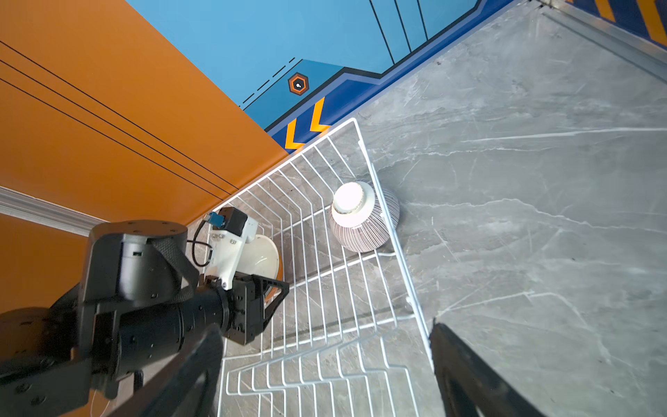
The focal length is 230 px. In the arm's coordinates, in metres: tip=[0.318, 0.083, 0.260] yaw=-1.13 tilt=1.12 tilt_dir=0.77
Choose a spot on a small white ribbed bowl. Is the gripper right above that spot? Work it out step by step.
Small white ribbed bowl: at (355, 213)
Where the gripper would land: (442, 348)
Error right in the image: about -0.061 m
Error up in the image: about 0.149 m
Image right, in the arm's axes = (cos(yaw), sin(yaw)) = (cos(-1.13), sin(-1.13)) = (0.427, -0.904)
Image up, in the arm's axes = (-sin(yaw), cos(yaw)) = (0.904, 0.427)
Move = error right * image right + error up * image up = -0.061 * (0.427, -0.904) + 0.149 * (0.904, 0.427) = (0.109, 0.119) m
Goal = tip + move = (0.318, 0.083) + (0.109, 0.119) = (0.427, 0.202) m
Distance to move = sqrt(0.109^2 + 0.119^2) = 0.161 m
Lined up (within 0.02 m)? 0.161 >= 0.02, so no
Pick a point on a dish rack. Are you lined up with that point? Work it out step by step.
Dish rack: at (339, 358)
Where the gripper would land: (442, 348)
Error right in the image: about -0.137 m
Error up in the image: about -0.009 m
Image right, in the arm's axes = (cos(yaw), sin(yaw)) = (cos(-1.13), sin(-1.13)) = (0.427, -0.904)
Image up, in the arm's axes = (-sin(yaw), cos(yaw)) = (0.904, 0.427)
Move = error right * image right + error up * image up = -0.137 * (0.427, -0.904) + (-0.009) * (0.904, 0.427) = (-0.067, 0.120) m
Goal = tip + move = (0.318, 0.083) + (-0.067, 0.120) = (0.251, 0.203) m
Distance to move = sqrt((-0.067)^2 + 0.120^2) = 0.137 m
Lined up (within 0.02 m)? 0.137 >= 0.02, so no
